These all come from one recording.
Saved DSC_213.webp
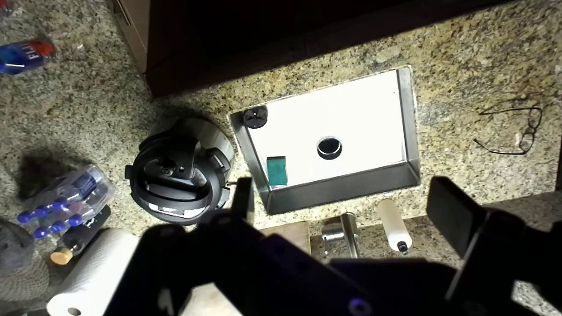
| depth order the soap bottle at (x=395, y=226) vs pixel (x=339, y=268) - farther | the soap bottle at (x=395, y=226) |
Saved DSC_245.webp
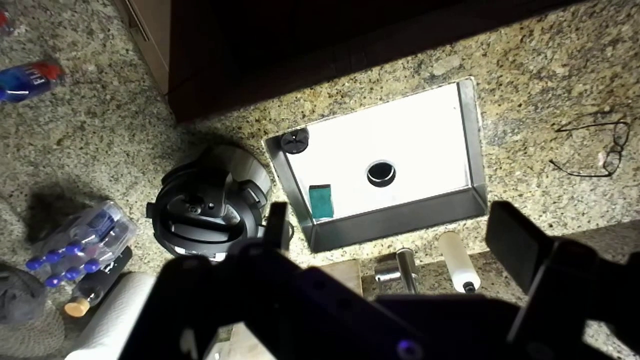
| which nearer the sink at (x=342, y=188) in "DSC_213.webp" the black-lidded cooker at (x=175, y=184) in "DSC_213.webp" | the black-lidded cooker |
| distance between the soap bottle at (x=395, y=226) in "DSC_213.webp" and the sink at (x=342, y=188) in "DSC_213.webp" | 23.5 centimeters |
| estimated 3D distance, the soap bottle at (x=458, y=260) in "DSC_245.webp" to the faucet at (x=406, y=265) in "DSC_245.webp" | 21.3 centimeters |
